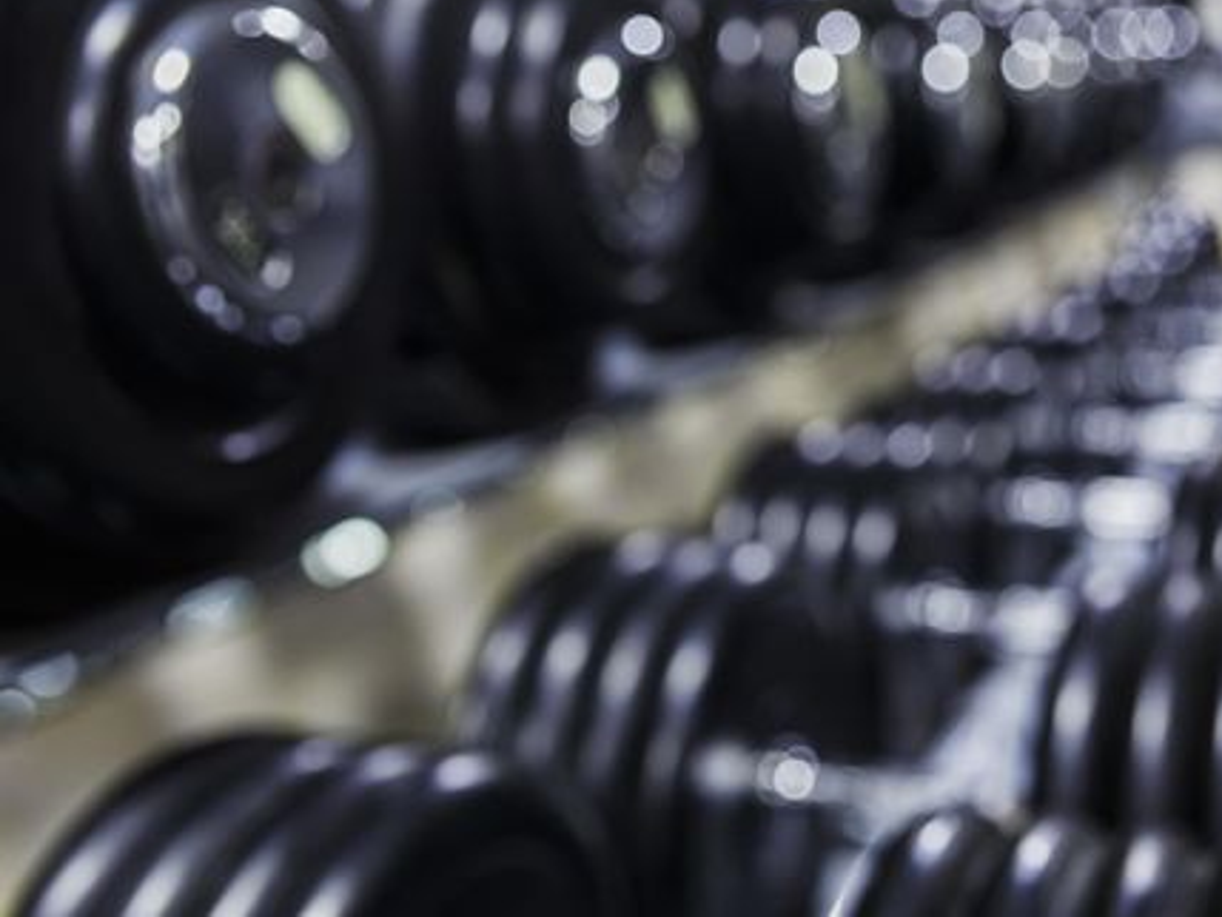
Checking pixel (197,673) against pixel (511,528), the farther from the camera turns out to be pixel (511,528).
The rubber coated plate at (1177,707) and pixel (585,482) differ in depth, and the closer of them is the rubber coated plate at (1177,707).
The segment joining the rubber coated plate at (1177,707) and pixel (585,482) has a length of 0.72 m.
